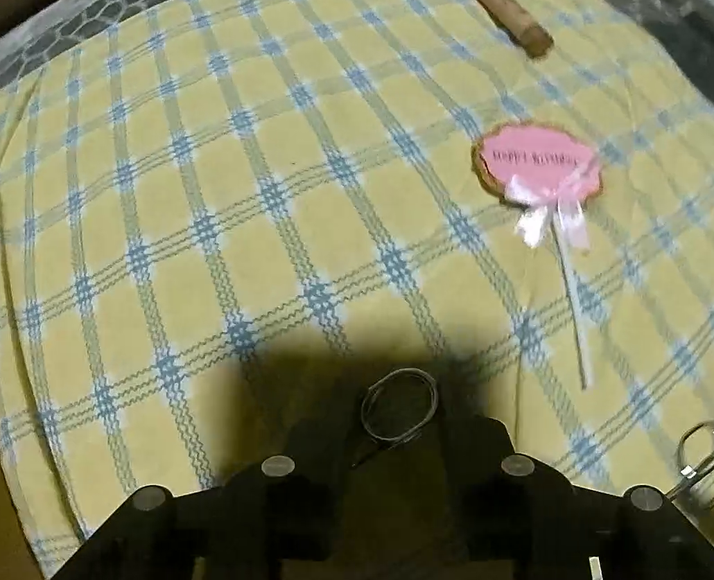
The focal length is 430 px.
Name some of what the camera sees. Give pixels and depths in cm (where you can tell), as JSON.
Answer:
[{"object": "white stick", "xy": [538, 170], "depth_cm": 15.7}, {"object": "brown wooden cylinder", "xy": [511, 14], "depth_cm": 18.9}, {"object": "yellow-and-blue plaid cloth", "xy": [261, 190], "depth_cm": 16.2}, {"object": "thin wire ring", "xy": [400, 405]}]

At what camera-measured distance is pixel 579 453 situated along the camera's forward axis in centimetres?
12.2

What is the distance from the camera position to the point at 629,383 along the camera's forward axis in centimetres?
12.9

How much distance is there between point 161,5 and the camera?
22.1 centimetres

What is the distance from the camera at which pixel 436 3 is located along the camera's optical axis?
209 millimetres

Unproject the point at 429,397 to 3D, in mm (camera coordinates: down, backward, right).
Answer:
(34, -132, 23)

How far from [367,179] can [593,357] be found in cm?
10.8

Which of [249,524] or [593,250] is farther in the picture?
[593,250]

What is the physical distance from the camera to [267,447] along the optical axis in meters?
0.128

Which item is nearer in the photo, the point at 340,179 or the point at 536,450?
the point at 536,450

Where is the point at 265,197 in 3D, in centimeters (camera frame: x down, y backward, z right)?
(-3.5, -16.1, -3.6)

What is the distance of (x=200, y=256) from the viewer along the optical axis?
0.502ft

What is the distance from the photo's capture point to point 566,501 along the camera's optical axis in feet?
0.216

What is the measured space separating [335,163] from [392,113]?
0.121 feet

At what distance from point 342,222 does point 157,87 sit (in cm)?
13.3

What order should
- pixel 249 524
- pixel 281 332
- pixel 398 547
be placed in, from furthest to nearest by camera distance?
1. pixel 281 332
2. pixel 398 547
3. pixel 249 524

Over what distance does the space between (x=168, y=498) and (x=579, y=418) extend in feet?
0.409

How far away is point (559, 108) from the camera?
0.577ft
